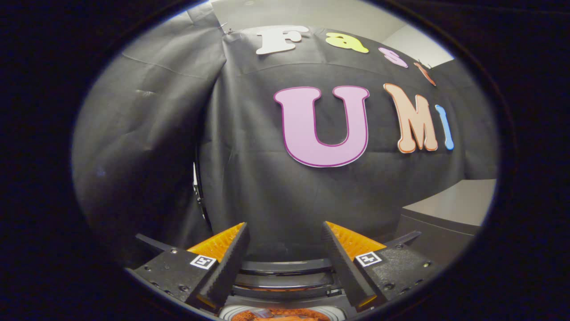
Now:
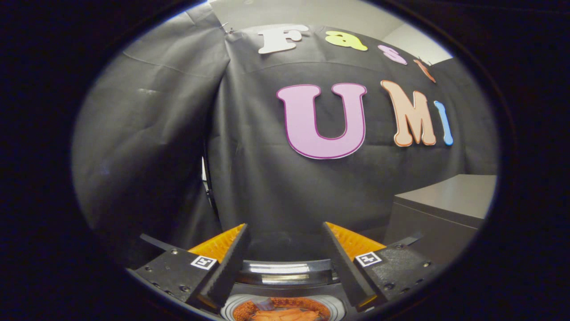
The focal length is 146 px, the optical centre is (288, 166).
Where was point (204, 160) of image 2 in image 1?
[195, 167]
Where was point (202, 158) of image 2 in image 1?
[193, 164]
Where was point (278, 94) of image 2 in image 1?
[276, 97]
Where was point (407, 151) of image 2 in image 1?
[410, 157]
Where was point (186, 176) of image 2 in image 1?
[177, 182]
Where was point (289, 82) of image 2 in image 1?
[288, 84]
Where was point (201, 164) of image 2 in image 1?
[192, 170]
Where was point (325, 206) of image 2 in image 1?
[324, 216]
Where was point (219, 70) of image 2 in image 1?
[214, 70]
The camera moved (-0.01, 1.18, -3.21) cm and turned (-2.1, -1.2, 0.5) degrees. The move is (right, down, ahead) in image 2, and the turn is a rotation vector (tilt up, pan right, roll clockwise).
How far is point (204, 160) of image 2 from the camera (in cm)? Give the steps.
Match in image 1: (195, 167)
Lens distortion: too large to triangulate
Depth by eye ~ 39.6 cm
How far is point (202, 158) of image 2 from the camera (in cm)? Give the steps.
Match in image 1: (193, 164)
Lens distortion: too large to triangulate
Depth by eye ~ 39.7 cm
